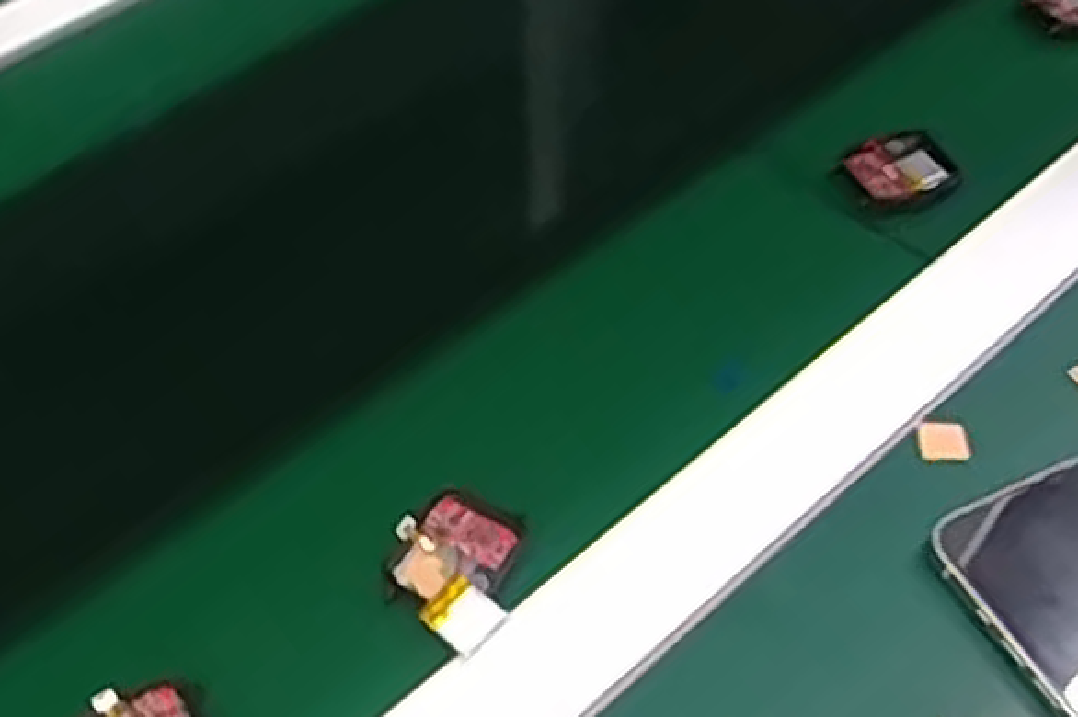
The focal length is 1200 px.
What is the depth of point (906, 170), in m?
0.498
